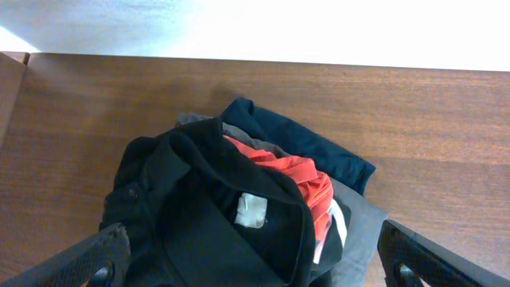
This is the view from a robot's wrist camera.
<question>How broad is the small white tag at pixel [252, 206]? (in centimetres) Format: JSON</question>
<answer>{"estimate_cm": 2.5}</answer>
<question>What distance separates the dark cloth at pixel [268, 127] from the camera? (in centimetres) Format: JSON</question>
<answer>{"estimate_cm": 38.9}</answer>
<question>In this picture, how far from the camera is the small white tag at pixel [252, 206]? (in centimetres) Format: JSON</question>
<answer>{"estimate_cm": 23.3}</answer>
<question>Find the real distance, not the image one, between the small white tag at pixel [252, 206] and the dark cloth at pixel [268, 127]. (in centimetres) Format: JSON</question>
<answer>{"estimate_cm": 17.7}</answer>
